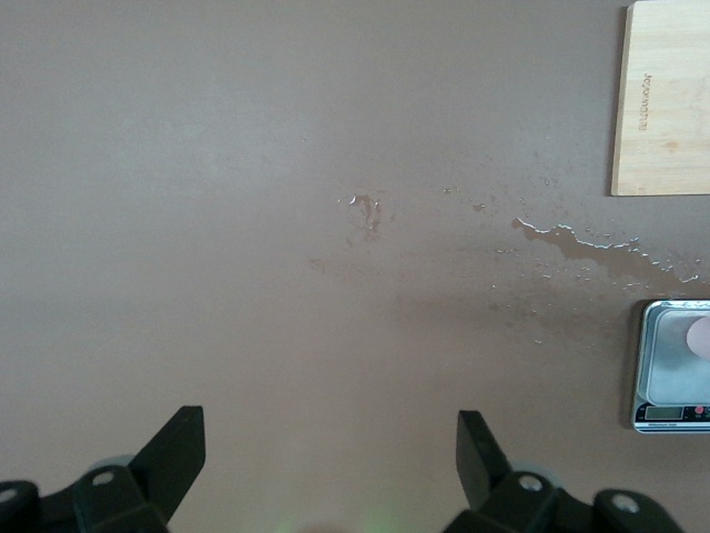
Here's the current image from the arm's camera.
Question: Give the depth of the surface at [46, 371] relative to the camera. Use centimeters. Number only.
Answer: 64.3

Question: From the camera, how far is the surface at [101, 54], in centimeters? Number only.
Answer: 55.8

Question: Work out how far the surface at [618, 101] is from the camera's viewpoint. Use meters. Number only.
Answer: 0.564

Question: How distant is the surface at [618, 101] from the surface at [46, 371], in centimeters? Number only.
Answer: 90.1

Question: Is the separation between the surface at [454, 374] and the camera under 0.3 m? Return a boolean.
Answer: False

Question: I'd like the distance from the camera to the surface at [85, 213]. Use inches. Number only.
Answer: 23.5

